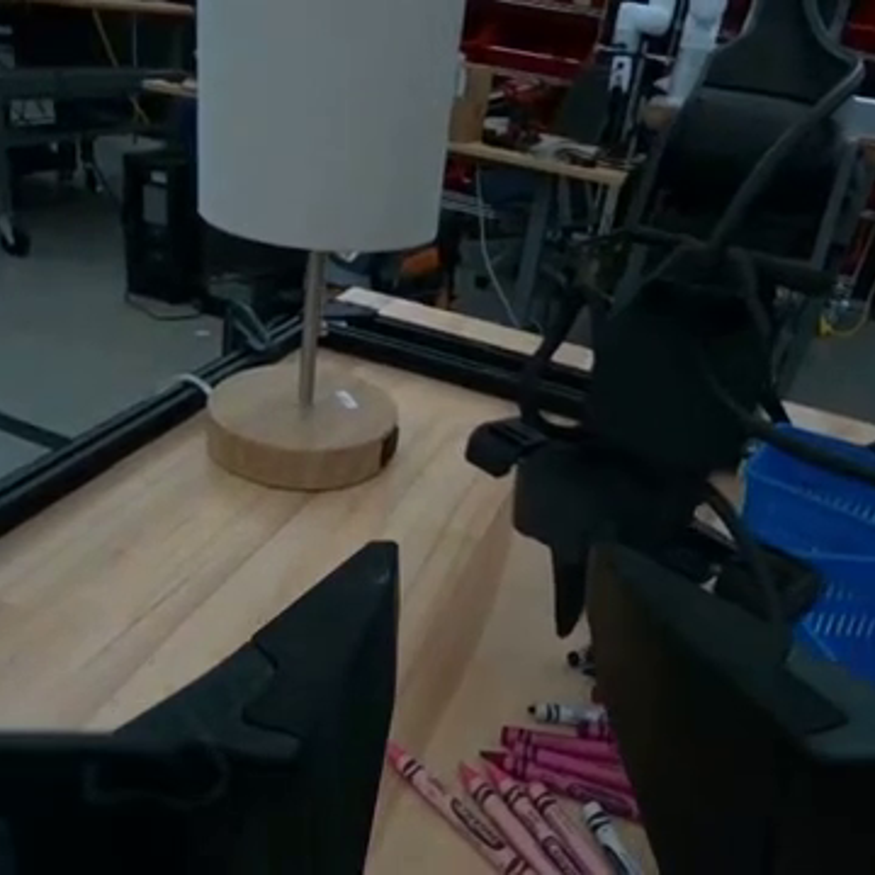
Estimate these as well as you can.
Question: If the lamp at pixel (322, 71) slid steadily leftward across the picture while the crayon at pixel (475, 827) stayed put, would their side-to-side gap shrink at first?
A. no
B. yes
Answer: A

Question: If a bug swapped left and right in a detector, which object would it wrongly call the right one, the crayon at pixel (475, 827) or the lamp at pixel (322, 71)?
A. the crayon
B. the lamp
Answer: B

